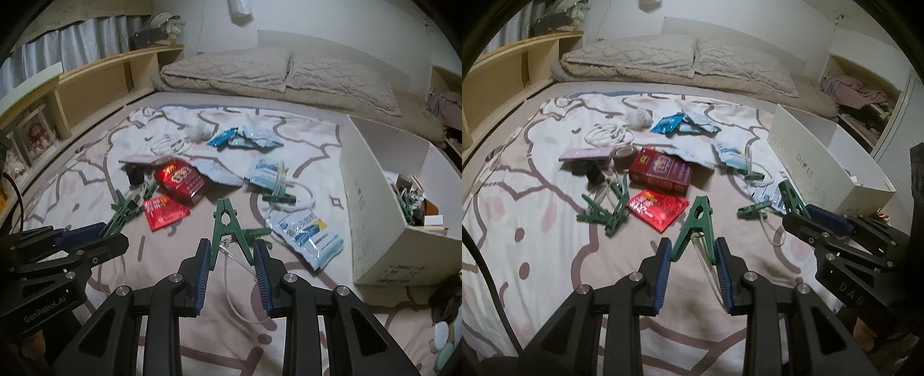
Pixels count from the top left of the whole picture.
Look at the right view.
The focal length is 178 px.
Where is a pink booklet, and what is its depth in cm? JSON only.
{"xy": [586, 153], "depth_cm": 25.7}
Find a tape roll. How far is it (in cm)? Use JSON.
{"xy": [625, 155], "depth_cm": 25.3}
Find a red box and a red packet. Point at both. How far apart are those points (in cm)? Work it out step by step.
Red box: pixel (661, 171), depth ~ 24.6 cm
Red packet: pixel (657, 208), depth ~ 22.4 cm
Gap in the image plane ~ 5.2 cm
Depth gap = 24.6 - 22.4 = 2.2 cm
Total distance = sqrt(gap in the image plane**2 + depth gap**2) = sqrt(5.2**2 + 2.2**2) = 5.6 cm
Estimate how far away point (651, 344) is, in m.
0.122
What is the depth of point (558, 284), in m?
0.133
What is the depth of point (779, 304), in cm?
6.3
